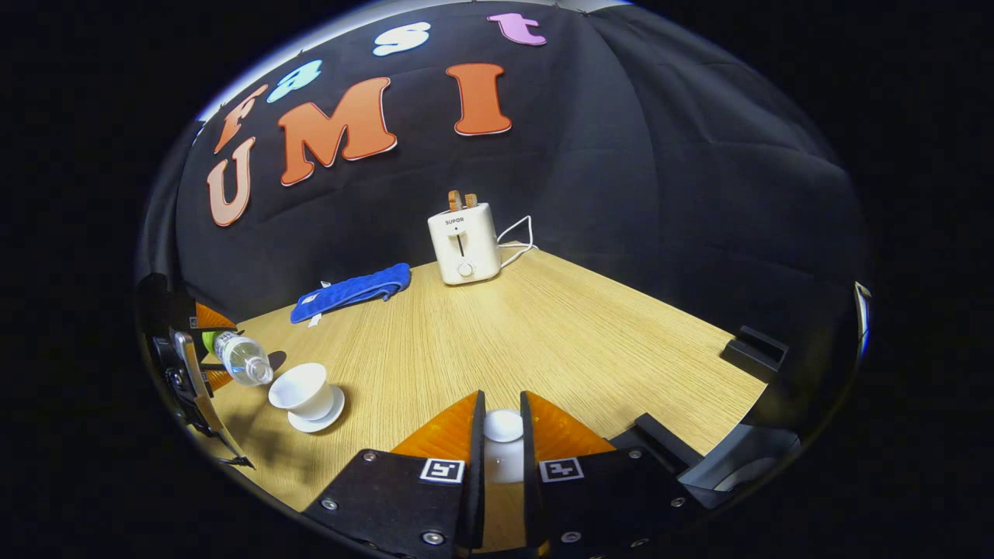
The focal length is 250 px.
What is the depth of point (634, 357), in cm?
21.7
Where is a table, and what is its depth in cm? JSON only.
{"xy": [543, 326], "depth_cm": 31.9}
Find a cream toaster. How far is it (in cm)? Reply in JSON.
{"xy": [464, 242], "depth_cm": 52.2}
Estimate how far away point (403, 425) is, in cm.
18.2
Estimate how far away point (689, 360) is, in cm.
18.3
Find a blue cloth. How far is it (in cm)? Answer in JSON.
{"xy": [350, 289], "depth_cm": 58.4}
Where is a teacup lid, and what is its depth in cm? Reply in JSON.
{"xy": [502, 428], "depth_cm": 10.7}
